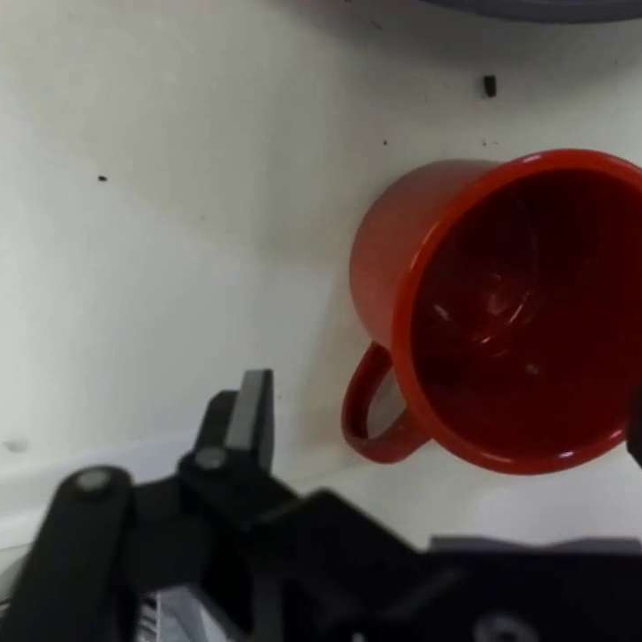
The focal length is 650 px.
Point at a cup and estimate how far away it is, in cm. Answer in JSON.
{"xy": [529, 279], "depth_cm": 25.0}
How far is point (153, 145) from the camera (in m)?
0.223
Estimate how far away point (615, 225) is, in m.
0.192
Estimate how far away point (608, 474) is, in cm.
28.8
